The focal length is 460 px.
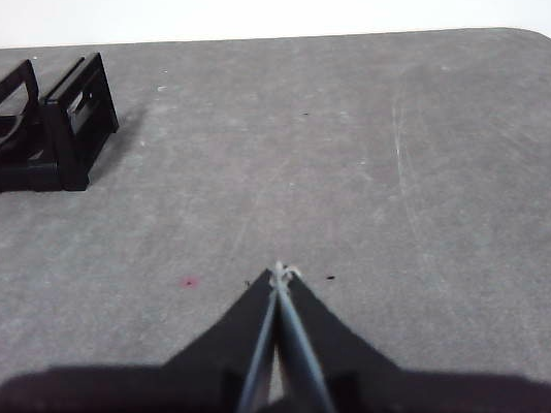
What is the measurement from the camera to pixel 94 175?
0.402 metres

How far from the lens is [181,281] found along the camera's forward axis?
0.295 m

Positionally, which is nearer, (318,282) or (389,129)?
(318,282)

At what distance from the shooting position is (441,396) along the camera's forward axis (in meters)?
0.055

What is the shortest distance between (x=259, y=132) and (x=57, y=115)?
18.2 centimetres

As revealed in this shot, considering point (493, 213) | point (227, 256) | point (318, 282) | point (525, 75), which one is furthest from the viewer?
point (525, 75)

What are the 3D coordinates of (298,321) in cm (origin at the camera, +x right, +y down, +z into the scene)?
(0.5, 2.4, 9.7)

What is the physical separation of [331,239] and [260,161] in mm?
120

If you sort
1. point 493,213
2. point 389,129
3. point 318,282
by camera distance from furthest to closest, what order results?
point 389,129, point 493,213, point 318,282

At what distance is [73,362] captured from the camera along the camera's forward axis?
24.9cm

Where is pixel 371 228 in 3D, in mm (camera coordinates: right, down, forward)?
(69, 16, 330)

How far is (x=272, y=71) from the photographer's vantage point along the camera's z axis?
58.8 centimetres

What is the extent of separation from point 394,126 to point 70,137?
0.293 meters

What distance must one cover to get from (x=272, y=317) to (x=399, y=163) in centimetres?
31.3

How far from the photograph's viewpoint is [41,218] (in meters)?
0.354

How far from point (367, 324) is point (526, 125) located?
0.300 m

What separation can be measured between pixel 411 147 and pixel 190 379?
395mm

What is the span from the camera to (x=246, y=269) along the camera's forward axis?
301mm

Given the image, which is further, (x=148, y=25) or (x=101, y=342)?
(x=148, y=25)

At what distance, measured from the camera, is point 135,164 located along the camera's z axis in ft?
1.356

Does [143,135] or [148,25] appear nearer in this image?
[143,135]

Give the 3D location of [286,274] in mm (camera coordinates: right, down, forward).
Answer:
(3, 19, 128)

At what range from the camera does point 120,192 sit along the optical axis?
0.378 metres
